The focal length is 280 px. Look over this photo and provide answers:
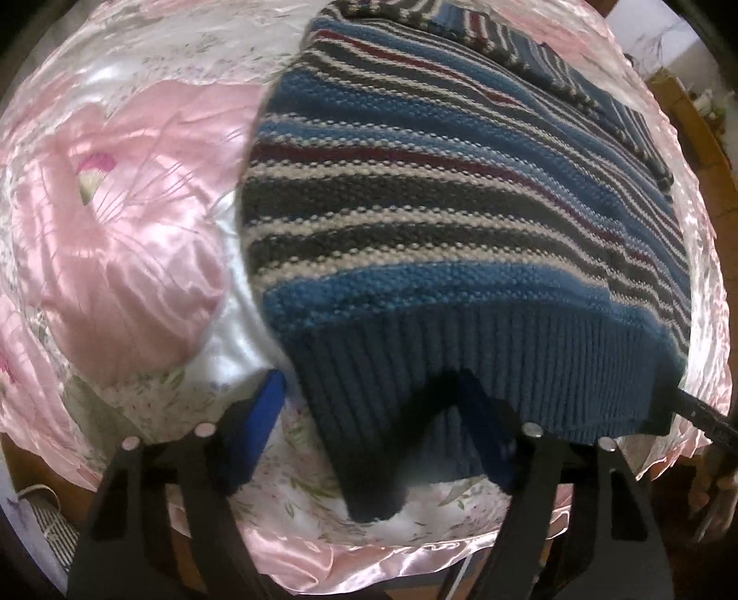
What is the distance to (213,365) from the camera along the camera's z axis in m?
0.097

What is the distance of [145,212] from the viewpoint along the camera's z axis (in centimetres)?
9.0

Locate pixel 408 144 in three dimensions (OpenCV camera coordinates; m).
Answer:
(0.018, -0.077, 0.121)

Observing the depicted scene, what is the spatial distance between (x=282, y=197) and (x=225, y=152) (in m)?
0.040

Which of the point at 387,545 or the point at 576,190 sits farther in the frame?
the point at 576,190

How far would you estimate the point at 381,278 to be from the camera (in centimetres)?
10.9

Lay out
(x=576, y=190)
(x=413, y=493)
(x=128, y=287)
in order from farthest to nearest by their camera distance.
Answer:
1. (x=576, y=190)
2. (x=413, y=493)
3. (x=128, y=287)

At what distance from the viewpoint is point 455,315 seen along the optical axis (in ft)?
0.377

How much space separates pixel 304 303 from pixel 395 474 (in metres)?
0.081

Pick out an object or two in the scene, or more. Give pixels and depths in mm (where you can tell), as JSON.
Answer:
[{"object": "pink satin bedspread", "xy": [120, 240]}, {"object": "striped sweater", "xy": [461, 222], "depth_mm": 120}]

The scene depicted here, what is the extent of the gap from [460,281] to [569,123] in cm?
26.1

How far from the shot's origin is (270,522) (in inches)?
4.16

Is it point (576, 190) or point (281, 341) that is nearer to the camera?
point (281, 341)

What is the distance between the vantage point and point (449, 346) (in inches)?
4.46

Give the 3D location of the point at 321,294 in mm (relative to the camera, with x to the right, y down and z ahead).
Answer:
(-18, -3, 105)

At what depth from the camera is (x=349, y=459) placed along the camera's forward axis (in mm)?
102

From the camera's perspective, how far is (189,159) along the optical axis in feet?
0.323

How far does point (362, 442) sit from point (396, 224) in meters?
0.090
